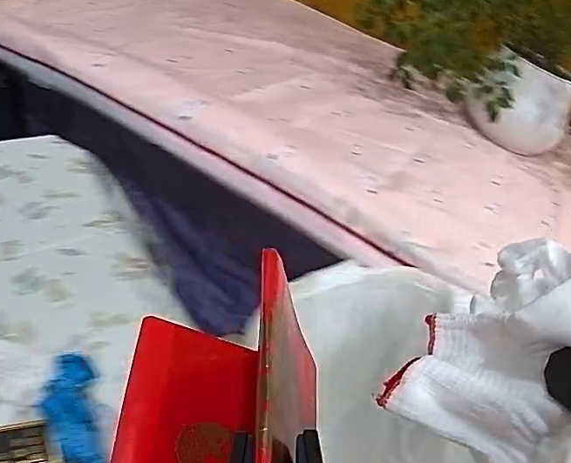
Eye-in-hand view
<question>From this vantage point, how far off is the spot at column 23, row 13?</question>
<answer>About 732 millimetres.</answer>
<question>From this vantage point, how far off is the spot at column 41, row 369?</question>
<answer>About 277 millimetres.</answer>
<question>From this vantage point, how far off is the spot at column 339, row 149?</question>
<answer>About 561 millimetres.</answer>
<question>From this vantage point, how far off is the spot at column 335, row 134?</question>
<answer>About 592 millimetres.</answer>
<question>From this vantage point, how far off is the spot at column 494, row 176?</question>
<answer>About 634 millimetres.</answer>
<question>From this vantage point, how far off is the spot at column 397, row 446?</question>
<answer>About 487 millimetres.</answer>
